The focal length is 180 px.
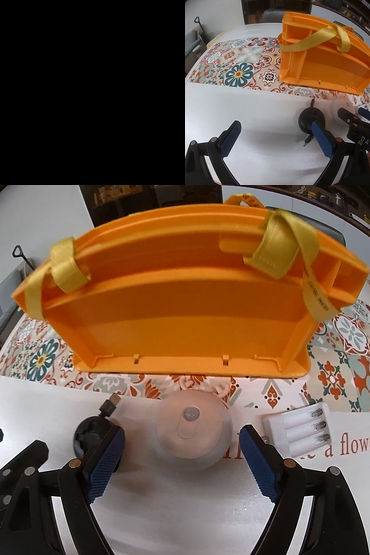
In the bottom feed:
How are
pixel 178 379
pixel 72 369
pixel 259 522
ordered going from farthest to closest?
pixel 72 369 → pixel 178 379 → pixel 259 522

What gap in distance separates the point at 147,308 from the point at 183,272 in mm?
47

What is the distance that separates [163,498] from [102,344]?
0.549ft

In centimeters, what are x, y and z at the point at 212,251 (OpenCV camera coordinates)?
(1.4, -6.3, 7.7)

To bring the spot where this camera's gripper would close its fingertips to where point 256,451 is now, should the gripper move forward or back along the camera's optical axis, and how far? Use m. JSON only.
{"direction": "back", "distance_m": 0.045}

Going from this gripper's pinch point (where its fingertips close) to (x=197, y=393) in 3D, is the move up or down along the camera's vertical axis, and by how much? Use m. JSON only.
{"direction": "up", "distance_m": 0.024}

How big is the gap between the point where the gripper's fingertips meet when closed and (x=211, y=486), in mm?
63

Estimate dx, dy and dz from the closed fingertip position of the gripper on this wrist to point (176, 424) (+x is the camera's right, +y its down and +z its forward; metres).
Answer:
(-0.005, -0.002, 0.005)

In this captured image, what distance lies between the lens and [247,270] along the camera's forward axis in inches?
3.24

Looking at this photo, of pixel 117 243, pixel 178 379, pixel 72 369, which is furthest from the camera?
pixel 72 369

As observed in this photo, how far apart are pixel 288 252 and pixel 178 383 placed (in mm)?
158

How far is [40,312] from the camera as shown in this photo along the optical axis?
0.105 meters

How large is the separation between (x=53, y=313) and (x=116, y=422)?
0.420 feet

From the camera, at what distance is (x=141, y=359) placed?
189mm

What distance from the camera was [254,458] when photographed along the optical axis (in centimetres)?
8.3

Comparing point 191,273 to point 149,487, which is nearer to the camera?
point 191,273

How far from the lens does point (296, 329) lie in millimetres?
122

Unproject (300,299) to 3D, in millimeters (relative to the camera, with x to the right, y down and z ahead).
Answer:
(78, -49, 93)

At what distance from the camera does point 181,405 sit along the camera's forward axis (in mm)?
139

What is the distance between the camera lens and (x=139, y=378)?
0.644ft

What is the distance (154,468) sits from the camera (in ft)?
0.472

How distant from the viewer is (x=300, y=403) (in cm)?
15.7

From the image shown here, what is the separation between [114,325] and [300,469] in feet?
0.566

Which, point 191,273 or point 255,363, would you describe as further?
point 255,363

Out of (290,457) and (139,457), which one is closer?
(290,457)

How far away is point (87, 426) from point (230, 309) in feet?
0.542

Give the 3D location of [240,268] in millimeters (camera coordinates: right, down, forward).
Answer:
(31, -57, 84)
